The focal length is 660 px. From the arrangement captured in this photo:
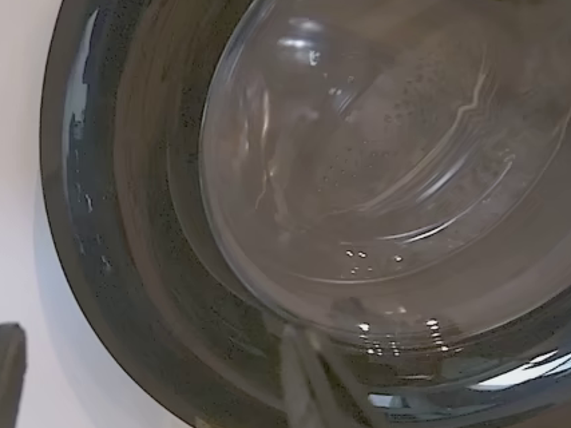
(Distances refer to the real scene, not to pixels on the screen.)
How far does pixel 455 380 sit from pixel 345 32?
255 millimetres

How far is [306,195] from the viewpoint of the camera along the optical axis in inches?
17.90

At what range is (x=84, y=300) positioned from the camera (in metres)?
0.403

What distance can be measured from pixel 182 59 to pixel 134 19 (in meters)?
0.038

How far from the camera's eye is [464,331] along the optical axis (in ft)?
1.626

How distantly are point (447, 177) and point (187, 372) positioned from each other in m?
0.219

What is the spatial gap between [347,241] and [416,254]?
0.052m

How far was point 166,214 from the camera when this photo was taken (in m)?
0.409

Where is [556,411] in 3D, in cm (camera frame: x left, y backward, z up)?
(-18.9, -49.5, -14.0)

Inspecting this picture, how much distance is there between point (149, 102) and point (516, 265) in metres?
0.292

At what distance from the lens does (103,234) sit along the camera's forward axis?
39.1cm

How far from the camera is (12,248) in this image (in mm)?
409

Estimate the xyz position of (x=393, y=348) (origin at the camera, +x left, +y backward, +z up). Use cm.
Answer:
(-7.7, -49.3, -9.9)

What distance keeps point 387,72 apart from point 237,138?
100mm

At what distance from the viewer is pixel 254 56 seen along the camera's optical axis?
400 mm

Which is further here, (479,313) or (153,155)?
(479,313)

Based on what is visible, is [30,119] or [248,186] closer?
[30,119]

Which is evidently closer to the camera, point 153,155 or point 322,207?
point 153,155

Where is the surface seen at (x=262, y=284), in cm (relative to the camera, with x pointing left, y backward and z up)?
(1.6, -46.7, -5.1)

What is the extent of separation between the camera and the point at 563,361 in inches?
19.28

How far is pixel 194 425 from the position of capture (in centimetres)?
45.7
